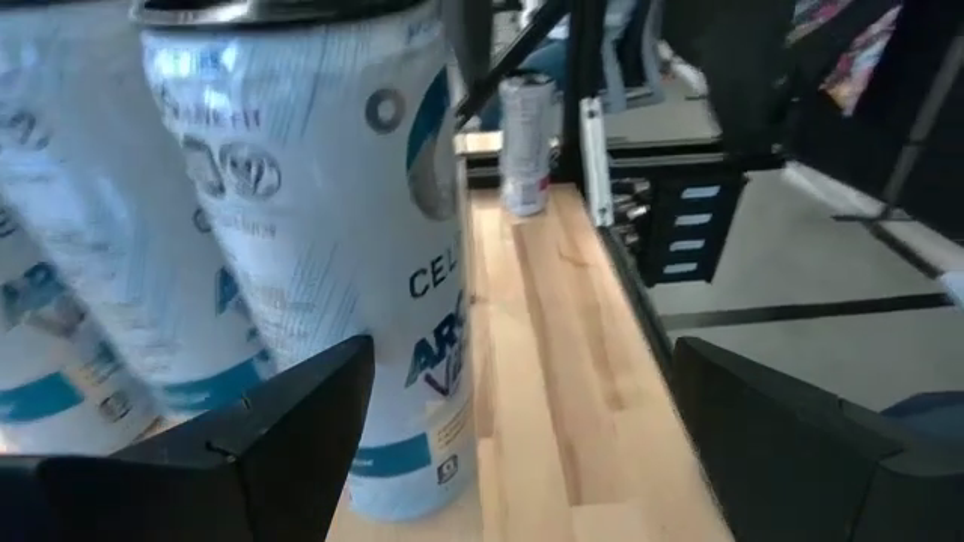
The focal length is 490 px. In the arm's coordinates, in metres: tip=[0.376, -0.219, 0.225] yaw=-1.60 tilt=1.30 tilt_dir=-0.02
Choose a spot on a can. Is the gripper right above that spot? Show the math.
Can: at (302, 226)
Where the gripper would land: below the picture
Gap right in the picture ≈ -0.044 m
Gap up in the picture ≈ 0.004 m
Picture right, in the arm's axes = (cos(yaw), sin(yaw)) = (cos(-1.60), sin(-1.60)) = (-0.029, -1.000)
Picture up, in the arm's axes = (-sin(yaw), cos(yaw)) = (1.000, -0.029)
Move = gap right × picture right + gap up × picture up = -0.044 × (-0.029, -1.000) + 0.004 × (1.000, -0.029) = (0.005, 0.044) m
New position = tip + move = (0.376, -0.219) + (0.005, 0.044) = (0.381, -0.175) m
Length of the move = √(0.005² + 0.044²) = 0.044 m
Lined up (within 0.02 m)? 0.044 ≥ 0.02, so no
